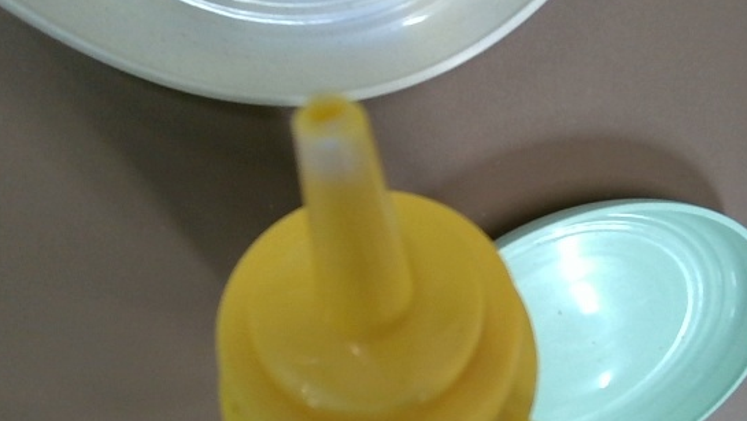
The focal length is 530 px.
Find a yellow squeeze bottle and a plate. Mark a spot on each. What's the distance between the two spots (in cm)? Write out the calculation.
Yellow squeeze bottle: pixel (377, 347), depth: about 10.6 cm
Plate: pixel (252, 21), depth: about 15.2 cm
Gap across the image: about 9.6 cm
Depth gap = 15.2 - 10.6 = 4.6 cm
Straight-line distance = sqrt(gap across the image^2 + depth gap^2) = sqrt(9.6^2 + 4.6^2) = 10.6 cm
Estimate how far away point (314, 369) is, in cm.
9.9
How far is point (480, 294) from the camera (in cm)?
11.6
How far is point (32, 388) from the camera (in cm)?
22.7
